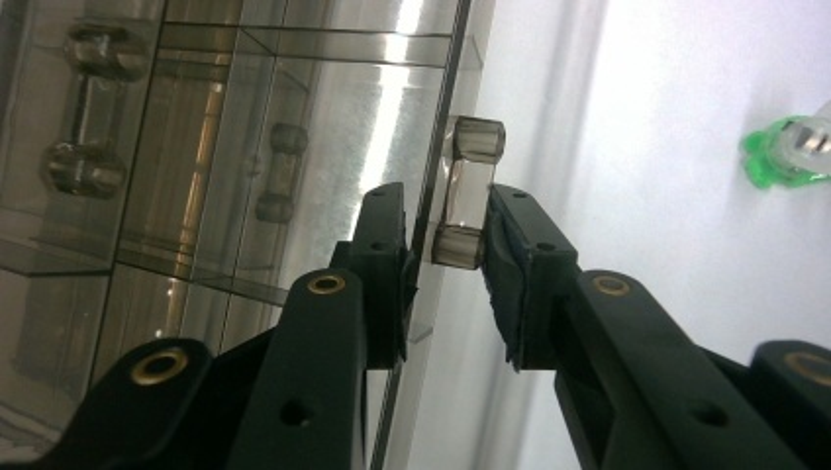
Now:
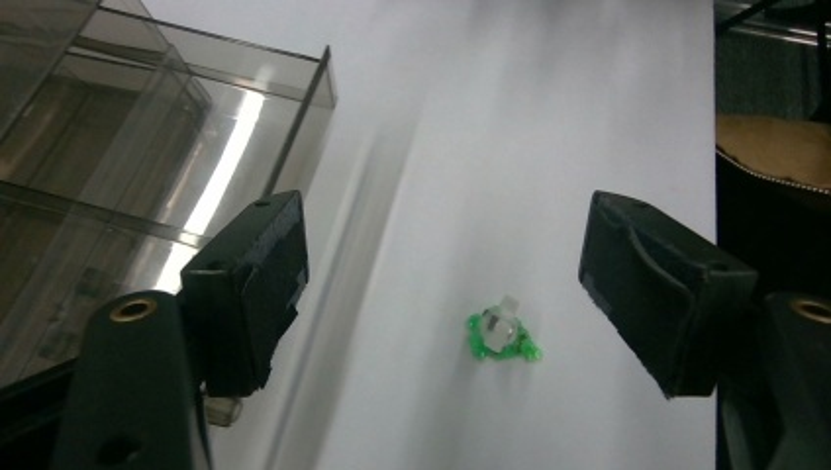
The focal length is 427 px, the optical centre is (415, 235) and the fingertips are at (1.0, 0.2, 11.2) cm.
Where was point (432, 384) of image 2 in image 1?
[697, 222]
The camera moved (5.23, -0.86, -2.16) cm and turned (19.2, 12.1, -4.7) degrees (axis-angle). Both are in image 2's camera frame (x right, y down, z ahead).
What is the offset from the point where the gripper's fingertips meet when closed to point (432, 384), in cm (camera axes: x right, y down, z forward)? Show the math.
Same point in image 1: (697, 222)
Lens distortion: small
Corrected for the turn = (697, 222) rotated by (-19.2, -12.1, 4.7) degrees = (587, 382)
Disparity in x = 587 - 432 = 155 px
Pixels from centre = 587 - 415 = 172 px
Depth = (focal length * move right - pixels from centre * move ahead) / disparity = (427 * 5.23 - 172 * (-2.16)) / 155 = (2233.21 - (-371.52)) / 155 = 2604.73 / 155 = 16.8 cm
Right of the camera = (x - centre x) * depth / focal length = (432 - 415) * 16.8 / 427 = 0.7 cm
Down from the camera = (y - centre y) * depth / focal length = (384 - 235) * 16.8 / 427 = 5.9 cm
Offset = (right, down, depth) - fingertips = (0.7, 5.9, 16.8) - (1.0, 0.2, 11.2) = (-0.3, 5.7, 5.6) cm
Would closing now pinch that exact spot? no
